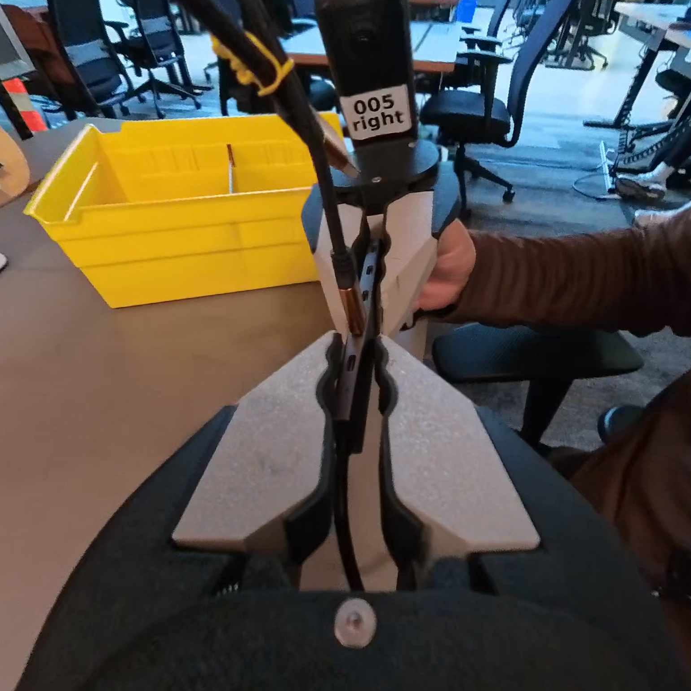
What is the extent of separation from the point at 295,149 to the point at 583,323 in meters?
0.40

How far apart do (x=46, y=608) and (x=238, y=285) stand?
279mm

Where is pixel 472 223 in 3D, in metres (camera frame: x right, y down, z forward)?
(0.717, -0.669, 2.052)

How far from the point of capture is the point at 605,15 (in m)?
4.47

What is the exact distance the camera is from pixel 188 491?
7.2 centimetres

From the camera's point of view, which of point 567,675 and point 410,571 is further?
point 410,571

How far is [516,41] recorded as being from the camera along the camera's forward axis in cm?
468.4

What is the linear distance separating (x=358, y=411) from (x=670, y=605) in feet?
0.85

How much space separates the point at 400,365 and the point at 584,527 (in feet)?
0.20

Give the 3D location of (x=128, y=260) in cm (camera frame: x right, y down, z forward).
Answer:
(-18.7, -7.2, 32.8)

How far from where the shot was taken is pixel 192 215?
0.31 metres

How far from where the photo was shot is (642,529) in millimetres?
241

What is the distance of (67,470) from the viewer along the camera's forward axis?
0.25 meters

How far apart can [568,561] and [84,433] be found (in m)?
0.31

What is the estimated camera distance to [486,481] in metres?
0.07

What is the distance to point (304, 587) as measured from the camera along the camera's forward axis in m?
0.19

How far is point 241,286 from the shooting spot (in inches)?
14.89

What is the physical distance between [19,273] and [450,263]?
45.0 centimetres

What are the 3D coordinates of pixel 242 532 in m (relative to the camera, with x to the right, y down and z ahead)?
(-0.018, 0.034, 0.064)
